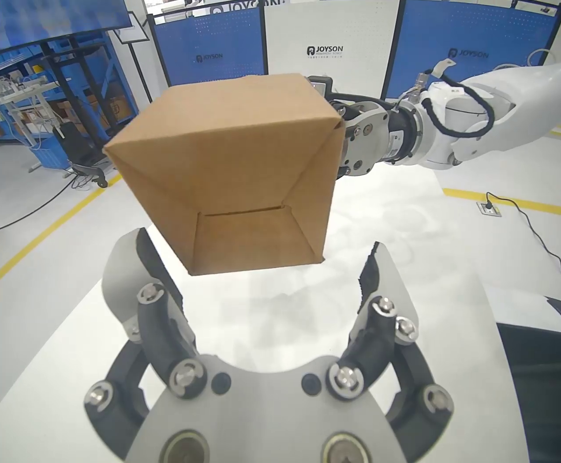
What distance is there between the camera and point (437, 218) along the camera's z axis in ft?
1.411

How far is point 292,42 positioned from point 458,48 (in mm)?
1736

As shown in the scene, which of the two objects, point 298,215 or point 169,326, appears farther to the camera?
point 298,215

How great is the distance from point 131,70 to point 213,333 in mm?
3425

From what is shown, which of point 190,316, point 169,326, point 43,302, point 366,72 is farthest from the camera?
point 366,72

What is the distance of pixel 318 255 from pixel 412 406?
0.242 ft

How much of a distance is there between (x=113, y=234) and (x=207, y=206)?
1.587 meters

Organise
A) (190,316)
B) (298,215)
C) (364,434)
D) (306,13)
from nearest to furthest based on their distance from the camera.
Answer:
(364,434) → (298,215) → (190,316) → (306,13)

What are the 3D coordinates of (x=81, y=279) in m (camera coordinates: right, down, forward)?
(-1.090, 0.262, 1.044)

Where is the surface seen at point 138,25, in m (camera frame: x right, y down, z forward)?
(-1.542, -2.264, 2.056)

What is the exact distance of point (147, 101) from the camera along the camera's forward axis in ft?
8.821

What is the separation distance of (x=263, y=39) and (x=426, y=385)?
3.305 m

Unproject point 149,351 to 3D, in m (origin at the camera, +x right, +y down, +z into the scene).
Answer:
(-0.042, 0.038, 0.063)

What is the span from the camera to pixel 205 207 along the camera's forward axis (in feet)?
0.296

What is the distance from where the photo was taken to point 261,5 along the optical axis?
7.123 ft

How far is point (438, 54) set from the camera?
211.9 cm

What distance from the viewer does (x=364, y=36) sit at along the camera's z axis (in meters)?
2.172

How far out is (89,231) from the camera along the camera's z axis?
1.309m

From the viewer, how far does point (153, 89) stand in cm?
279.5

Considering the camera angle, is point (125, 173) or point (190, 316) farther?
point (190, 316)

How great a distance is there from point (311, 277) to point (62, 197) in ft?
7.741

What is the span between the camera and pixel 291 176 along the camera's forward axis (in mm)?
83

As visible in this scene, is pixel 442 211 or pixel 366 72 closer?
pixel 442 211
